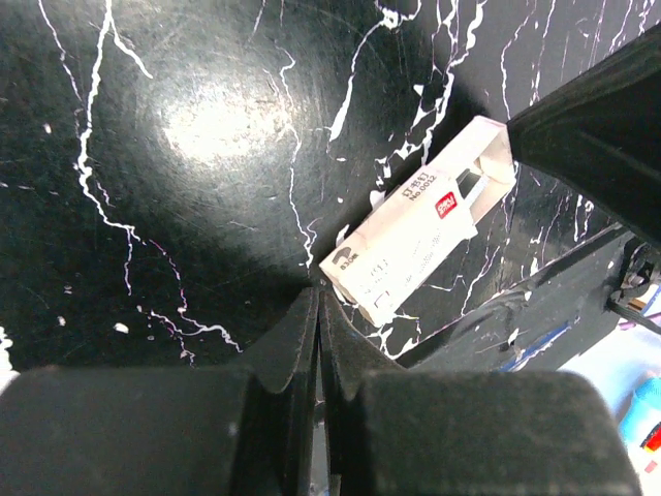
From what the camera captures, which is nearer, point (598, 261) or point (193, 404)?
point (193, 404)

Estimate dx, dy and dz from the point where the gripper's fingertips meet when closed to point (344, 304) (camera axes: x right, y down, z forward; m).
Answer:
(0.011, 0.003, 0.014)

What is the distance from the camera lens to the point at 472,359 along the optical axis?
258 mm

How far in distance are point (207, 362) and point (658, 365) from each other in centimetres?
75.9

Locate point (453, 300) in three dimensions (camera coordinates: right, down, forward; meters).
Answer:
(0.068, 0.025, 0.208)

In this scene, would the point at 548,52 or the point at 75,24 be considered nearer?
the point at 75,24

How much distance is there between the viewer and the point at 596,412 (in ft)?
0.106

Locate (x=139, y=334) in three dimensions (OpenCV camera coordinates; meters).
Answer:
(-0.055, 0.025, 0.120)

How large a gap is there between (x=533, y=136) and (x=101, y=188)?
138 millimetres

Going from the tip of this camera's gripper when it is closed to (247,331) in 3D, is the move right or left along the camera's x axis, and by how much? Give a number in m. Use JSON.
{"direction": "left", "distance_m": 0.025}

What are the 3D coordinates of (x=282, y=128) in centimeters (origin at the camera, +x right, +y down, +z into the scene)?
(-1.2, -3.5, 11.6)

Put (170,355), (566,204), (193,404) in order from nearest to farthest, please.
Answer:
(193,404) < (170,355) < (566,204)

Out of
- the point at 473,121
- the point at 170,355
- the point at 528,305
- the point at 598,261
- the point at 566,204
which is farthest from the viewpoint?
the point at 598,261

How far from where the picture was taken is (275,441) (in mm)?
48

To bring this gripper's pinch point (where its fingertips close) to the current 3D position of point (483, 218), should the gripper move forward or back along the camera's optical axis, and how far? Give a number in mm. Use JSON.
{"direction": "forward", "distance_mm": 42}

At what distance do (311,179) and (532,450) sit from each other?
108 mm

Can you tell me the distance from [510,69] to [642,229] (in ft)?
0.253

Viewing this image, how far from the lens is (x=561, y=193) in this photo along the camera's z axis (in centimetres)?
22.2

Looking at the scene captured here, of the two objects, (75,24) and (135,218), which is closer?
(75,24)

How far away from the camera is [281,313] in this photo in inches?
5.79

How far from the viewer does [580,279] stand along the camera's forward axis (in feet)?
0.972

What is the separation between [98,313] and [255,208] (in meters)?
0.053

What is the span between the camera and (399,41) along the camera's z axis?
0.410 ft

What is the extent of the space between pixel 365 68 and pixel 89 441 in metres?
0.120

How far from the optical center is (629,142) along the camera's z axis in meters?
0.117

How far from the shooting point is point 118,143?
0.095 meters

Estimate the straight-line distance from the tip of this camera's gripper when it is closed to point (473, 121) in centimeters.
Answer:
8.9
